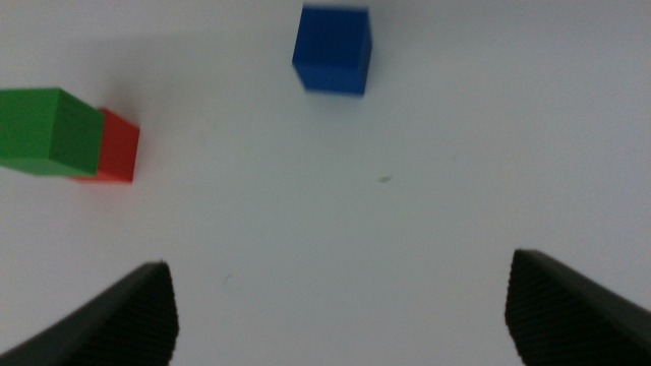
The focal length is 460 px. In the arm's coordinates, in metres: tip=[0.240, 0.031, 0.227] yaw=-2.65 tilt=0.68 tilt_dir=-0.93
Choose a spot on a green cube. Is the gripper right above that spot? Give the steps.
Green cube: pixel (51, 125)
Going straight down, the gripper lands at: (373, 329)
Gap right in the picture: about -0.202 m
Gap up in the picture: about 0.125 m
Picture right, in the arm's axes = (cos(yaw), sin(yaw)) = (cos(-2.65), sin(-2.65)) = (-0.882, -0.472)
Picture up, in the arm's axes = (-sin(yaw), cos(yaw)) = (0.472, -0.882)
Move = gap right * picture right + gap up * picture up = -0.202 * (-0.882, -0.472) + 0.125 * (0.472, -0.882) = (0.237, -0.015) m
Target = tip + move = (0.240, 0.031) + (0.237, -0.015) = (0.477, 0.016) m
Distance to move = sqrt(0.237^2 + (-0.015)^2) = 0.237 m
Lined up (within 0.02 m)? 0.237 >= 0.02, so no
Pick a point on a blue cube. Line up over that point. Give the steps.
Blue cube: pixel (331, 59)
Going straight down, the gripper lands at: (373, 329)
Gap right in the picture: about -0.022 m
Gap up in the picture: about 0.184 m
Picture right, in the arm's axes = (cos(yaw), sin(yaw)) = (cos(-2.65), sin(-2.65)) = (-0.882, -0.472)
Picture up, in the arm's axes = (-sin(yaw), cos(yaw)) = (0.472, -0.882)
Move = gap right * picture right + gap up * picture up = -0.022 * (-0.882, -0.472) + 0.184 * (0.472, -0.882) = (0.106, -0.152) m
Target = tip + move = (0.240, 0.031) + (0.106, -0.152) = (0.346, -0.121) m
Distance to move = sqrt(0.106^2 + (-0.152)^2) = 0.185 m
Lined up before the move (within 0.02 m)? 0.185 >= 0.02, so no
